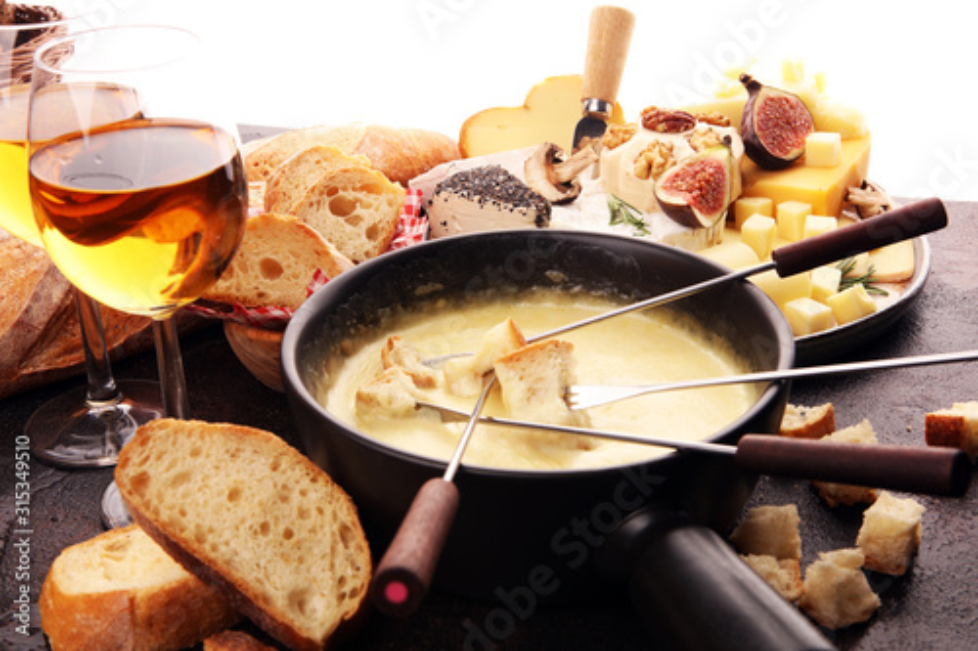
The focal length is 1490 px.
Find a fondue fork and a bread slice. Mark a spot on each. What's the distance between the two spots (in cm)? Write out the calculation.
Fondue fork: at (797, 456), depth: about 53.0 cm
Bread slice: at (251, 524), depth: about 61.6 cm
Offset in the image plane: about 21.0 cm
Depth offset = 61.6 - 53.0 = 8.6 cm
Straight-line distance = sqrt(offset in the image plane^2 + depth offset^2) = sqrt(21.0^2 + 8.6^2) = 22.7 cm
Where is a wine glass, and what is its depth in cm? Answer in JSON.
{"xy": [137, 178], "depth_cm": 59.9}
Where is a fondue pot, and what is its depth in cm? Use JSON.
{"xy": [599, 501], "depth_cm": 56.5}
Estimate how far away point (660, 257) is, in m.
0.748
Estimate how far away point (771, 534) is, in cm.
62.7
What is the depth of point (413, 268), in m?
0.760
